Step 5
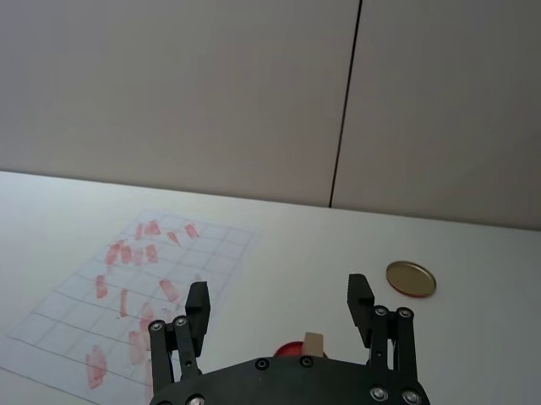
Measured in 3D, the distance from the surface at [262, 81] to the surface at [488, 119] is 361mm.
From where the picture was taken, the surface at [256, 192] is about 615mm away.
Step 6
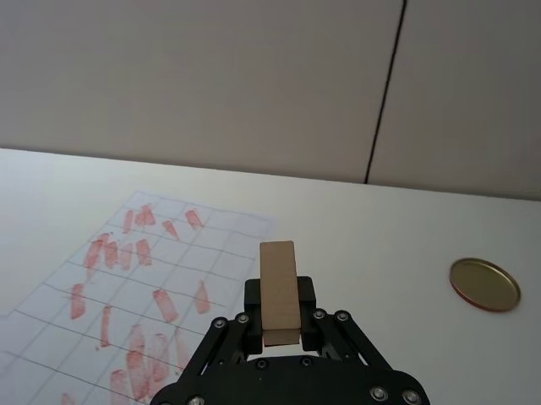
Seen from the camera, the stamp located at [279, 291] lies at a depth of 157mm.
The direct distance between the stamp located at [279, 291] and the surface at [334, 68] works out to 337mm.
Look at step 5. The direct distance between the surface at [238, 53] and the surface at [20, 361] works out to 487mm.
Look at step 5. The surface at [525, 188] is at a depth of 558mm.
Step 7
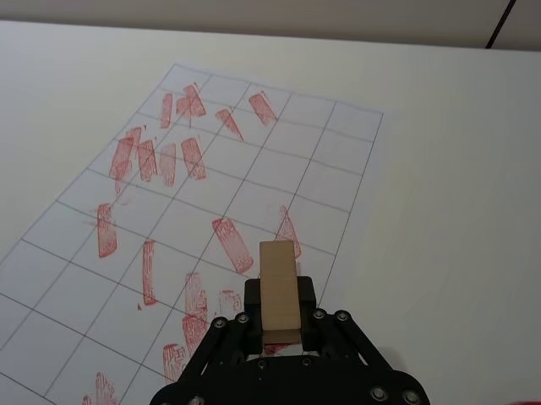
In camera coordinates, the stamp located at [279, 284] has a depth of 159mm.
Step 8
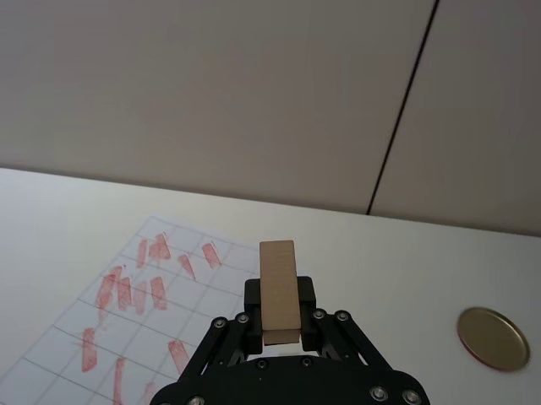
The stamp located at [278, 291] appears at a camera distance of 157mm.
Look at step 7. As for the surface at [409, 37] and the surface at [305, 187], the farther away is the surface at [409, 37].
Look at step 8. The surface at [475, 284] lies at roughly 388mm from the camera.
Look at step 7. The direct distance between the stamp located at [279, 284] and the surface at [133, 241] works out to 131mm.
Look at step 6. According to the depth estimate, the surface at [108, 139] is 510mm from the camera.
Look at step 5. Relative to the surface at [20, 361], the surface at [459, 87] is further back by 147mm.
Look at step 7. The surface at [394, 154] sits 259mm from the camera.
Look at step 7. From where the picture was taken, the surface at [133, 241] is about 238mm away.
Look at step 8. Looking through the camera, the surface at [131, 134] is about 441mm away.
